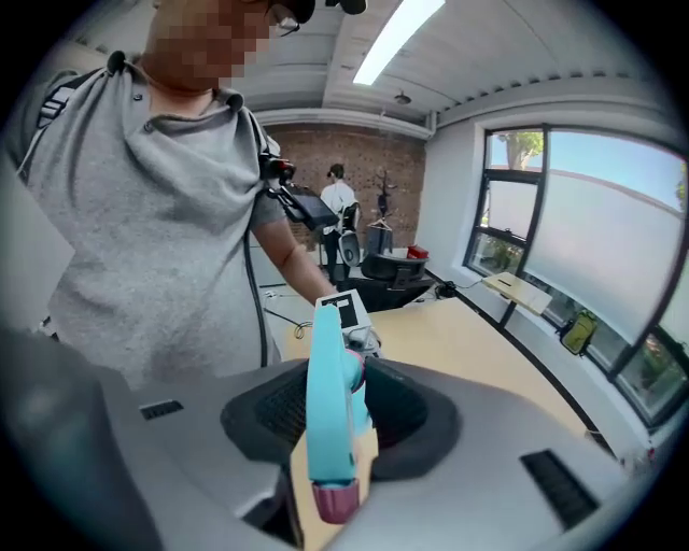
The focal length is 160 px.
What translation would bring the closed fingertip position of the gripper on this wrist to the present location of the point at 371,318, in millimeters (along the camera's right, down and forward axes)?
(151, 133, 661)

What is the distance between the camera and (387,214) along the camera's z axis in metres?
2.896

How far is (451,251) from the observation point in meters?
2.387

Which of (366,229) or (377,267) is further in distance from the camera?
(366,229)

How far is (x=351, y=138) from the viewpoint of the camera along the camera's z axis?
217.9 cm

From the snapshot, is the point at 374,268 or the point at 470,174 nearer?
the point at 374,268

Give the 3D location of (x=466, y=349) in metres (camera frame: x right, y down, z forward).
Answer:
(0.536, 0.300, 0.570)

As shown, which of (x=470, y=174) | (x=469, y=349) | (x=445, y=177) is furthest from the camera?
(x=445, y=177)

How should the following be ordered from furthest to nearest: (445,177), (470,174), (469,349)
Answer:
1. (445,177)
2. (470,174)
3. (469,349)

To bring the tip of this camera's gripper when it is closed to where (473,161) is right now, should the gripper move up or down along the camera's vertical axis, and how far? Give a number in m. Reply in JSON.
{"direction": "up", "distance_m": 1.707}

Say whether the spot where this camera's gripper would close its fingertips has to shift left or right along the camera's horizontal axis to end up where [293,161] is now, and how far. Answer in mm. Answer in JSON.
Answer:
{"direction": "left", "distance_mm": 765}

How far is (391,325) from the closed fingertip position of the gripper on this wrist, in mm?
679

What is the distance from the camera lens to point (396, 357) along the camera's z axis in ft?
1.854

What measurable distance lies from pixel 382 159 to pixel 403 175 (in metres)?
0.484

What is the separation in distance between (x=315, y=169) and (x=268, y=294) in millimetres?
2111

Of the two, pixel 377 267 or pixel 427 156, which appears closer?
pixel 377 267

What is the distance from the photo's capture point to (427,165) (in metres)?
2.463

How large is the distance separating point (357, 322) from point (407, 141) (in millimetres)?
3469

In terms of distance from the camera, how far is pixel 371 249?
281.1cm

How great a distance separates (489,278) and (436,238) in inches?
63.33

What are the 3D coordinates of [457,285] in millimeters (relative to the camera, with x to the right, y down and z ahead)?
(1849, 100, 2308)

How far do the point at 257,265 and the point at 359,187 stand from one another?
2102mm

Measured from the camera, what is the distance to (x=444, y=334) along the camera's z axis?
2.163ft

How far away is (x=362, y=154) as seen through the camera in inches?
91.81

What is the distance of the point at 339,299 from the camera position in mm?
254

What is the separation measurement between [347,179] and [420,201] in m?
1.516

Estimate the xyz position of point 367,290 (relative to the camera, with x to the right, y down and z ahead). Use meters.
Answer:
(0.133, 0.055, 0.840)
